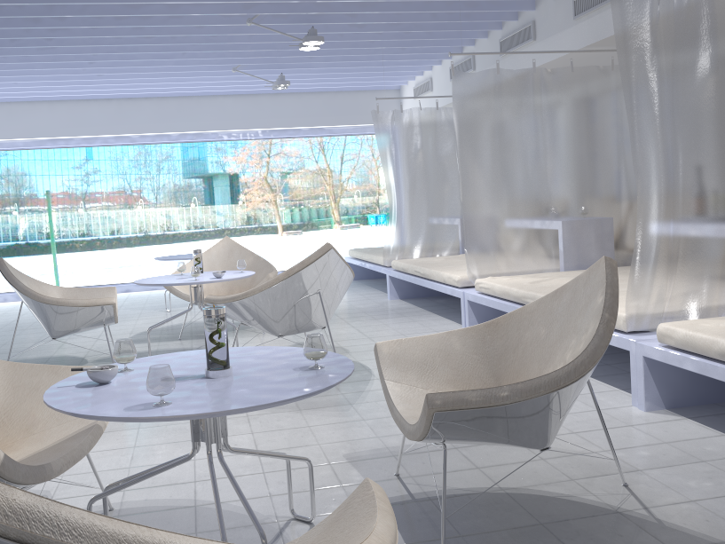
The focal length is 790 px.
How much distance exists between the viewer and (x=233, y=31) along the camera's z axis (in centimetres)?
657

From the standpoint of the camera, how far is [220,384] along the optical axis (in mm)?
2027

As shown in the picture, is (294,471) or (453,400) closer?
(453,400)

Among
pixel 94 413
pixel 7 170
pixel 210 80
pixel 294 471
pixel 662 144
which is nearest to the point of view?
pixel 94 413

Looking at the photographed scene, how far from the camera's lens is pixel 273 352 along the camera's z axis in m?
2.43

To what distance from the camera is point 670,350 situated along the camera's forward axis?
3.24 metres

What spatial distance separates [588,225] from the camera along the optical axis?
5.79 meters

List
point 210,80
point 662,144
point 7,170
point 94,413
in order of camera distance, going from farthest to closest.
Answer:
point 7,170 > point 210,80 > point 662,144 > point 94,413

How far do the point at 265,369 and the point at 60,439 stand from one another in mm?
761

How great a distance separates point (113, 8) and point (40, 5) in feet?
1.65

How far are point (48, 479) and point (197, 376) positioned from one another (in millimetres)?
503

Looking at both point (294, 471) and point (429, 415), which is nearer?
point (429, 415)

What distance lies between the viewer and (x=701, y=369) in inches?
119

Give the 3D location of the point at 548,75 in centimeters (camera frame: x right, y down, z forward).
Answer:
(134, -141, 565)

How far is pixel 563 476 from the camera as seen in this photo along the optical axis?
8.93 feet

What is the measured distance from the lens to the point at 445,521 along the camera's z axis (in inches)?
94.8

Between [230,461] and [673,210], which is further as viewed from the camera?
[673,210]

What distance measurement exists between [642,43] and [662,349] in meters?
1.30

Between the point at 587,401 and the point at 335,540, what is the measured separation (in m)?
2.55

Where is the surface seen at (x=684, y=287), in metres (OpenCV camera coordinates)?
(1.43, 0.07, 3.52)

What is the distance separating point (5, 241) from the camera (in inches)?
443

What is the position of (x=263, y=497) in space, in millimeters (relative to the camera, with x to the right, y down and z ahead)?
(-335, 765, 2689)

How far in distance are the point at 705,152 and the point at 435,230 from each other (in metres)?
4.46
